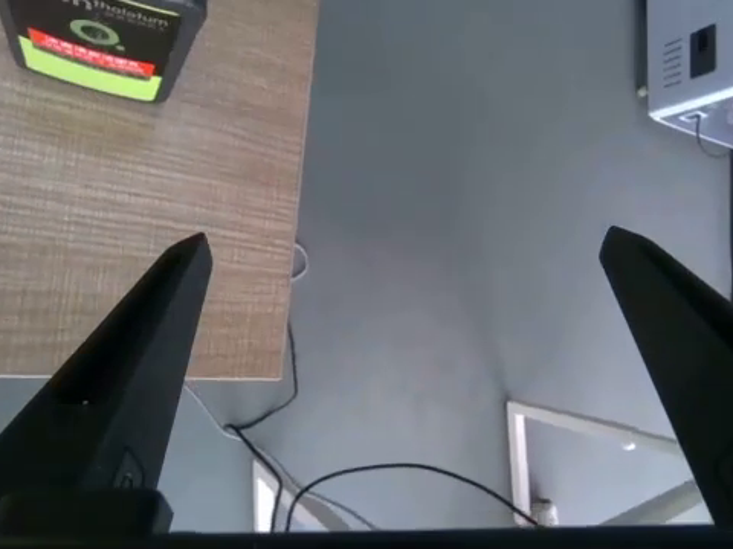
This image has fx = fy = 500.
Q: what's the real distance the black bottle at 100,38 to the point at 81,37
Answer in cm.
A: 0.8
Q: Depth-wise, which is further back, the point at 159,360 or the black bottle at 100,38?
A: black bottle at 100,38
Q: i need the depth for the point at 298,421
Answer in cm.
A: 113.3
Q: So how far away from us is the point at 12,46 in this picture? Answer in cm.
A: 20.2
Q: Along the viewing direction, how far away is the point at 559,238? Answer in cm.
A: 159.1
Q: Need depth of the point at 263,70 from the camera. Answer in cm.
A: 28.1
